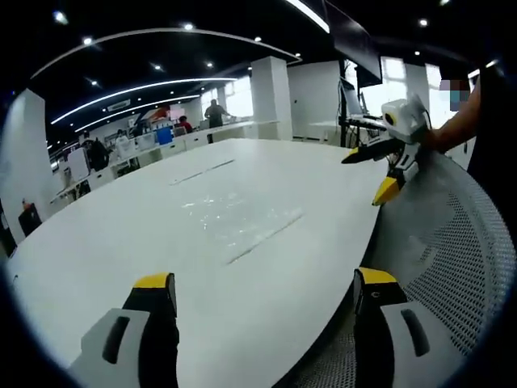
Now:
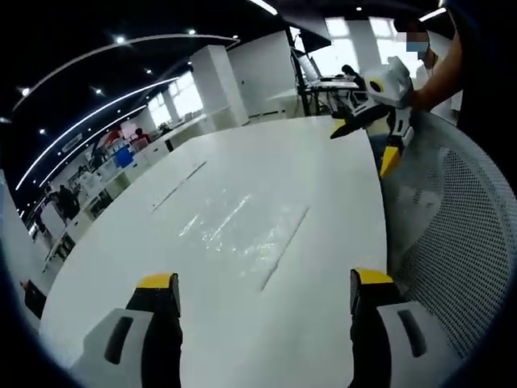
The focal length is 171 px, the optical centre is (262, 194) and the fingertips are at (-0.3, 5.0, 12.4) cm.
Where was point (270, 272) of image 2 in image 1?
[244, 252]
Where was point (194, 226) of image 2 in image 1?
[200, 205]
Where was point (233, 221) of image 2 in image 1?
[234, 208]
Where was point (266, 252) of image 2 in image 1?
[247, 237]
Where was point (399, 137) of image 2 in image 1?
[401, 170]
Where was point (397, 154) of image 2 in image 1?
[394, 186]
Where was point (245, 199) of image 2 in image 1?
[253, 195]
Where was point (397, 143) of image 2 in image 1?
[397, 175]
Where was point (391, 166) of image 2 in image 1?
[386, 196]
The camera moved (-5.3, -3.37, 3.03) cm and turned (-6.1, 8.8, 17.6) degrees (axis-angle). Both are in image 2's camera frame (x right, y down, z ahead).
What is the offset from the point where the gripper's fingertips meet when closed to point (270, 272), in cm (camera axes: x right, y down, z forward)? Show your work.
In image 1: (244, 252)
Lens distortion: small
Corrected for the turn = (244, 252) rotated by (6.1, -8.8, -17.6) degrees = (234, 240)
Parallax in x = 234 - 270 = -36 px
Pixels from centre = 234 - 262 = -28 px
Depth = (focal length × move right - pixels from centre × move ahead) / parallax = (171 × (-5.3) - (-28) × 3.03) / (-36) = (-906.3 - (-84.84)) / (-36) = -821.46 / (-36) = 22.8 cm
Right of the camera ≈ 1.2 cm
Down from the camera ≈ 11.2 cm
Offset = (right, down, depth) - fingertips = (1.2, 11.2, 22.8) - (-0.3, 5.0, 12.4) = (1.5, 6.2, 10.4) cm
Would the fingertips close on that exact spot? no
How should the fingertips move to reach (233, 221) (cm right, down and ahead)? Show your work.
In image 1: (234, 208)
Lens distortion: small
Corrected for the turn = (234, 208) rotated by (6.1, -8.8, -17.6) degrees = (210, 202)
Parallax in x = 210 - 233 = -23 px
Pixels from centre = 210 - 262 = -52 px
Depth = (focal length × move right - pixels from centre × move ahead) / parallax = (171 × (-5.3) - (-52) × 3.03) / (-23) = (-906.3 - (-157.56)) / (-23) = -748.74 / (-23) = 32.6 cm
Right of the camera = (x - centre x) × depth / focal length = (233 - 262) × 32.6 / 171 = -5.5 cm
Down from the camera = (y - centre y) × depth / focal length = (221 - 194) × 32.6 / 171 = 5.1 cm
Offset = (right, down, depth) - fingertips = (-5.5, 5.1, 32.6) - (-0.3, 5.0, 12.4) = (-5.2, 0.1, 20.2) cm
Would the fingertips close on that exact spot? no
